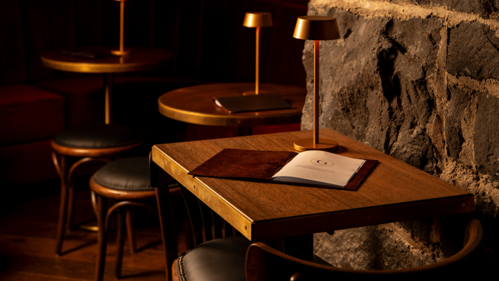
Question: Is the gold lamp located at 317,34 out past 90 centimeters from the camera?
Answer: yes

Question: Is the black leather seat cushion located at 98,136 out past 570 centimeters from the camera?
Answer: no

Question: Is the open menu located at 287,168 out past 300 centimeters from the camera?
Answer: no

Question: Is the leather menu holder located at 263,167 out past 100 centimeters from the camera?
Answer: yes

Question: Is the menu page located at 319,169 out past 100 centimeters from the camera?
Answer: yes

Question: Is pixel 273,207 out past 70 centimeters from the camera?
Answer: yes

